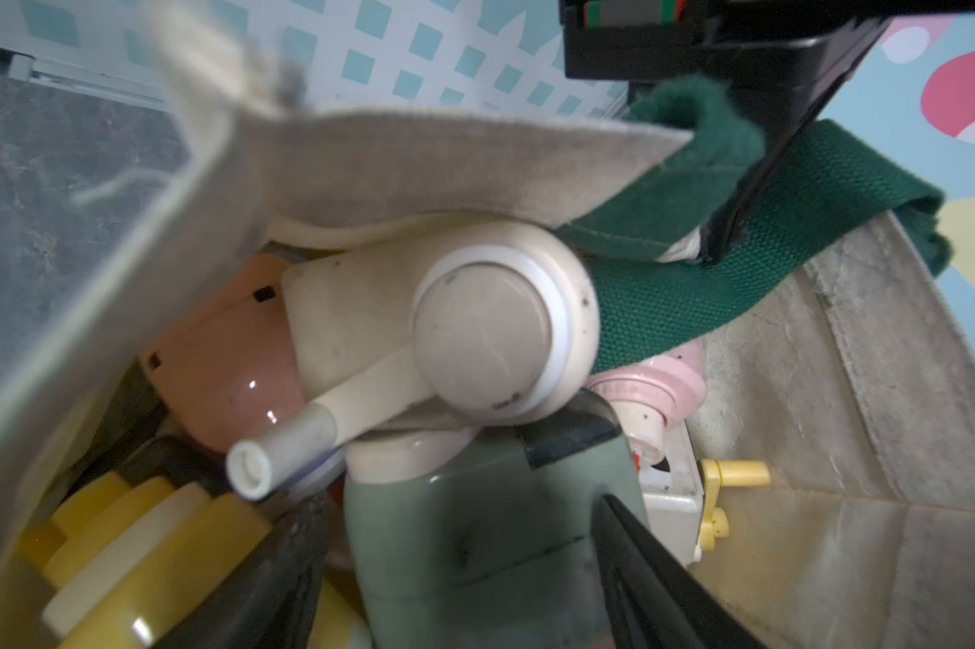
Q: How far do I need to slide sideways to line up with the green pencil sharpener at (483,555)? Report lengths in centimeters. Number only. Use signs: + is left.
A: -0.6
Q: Looking at this photo, what's the depth of the green pencil sharpener at (483,555)? Report lengths in centimeters. Number only.
A: 9.7
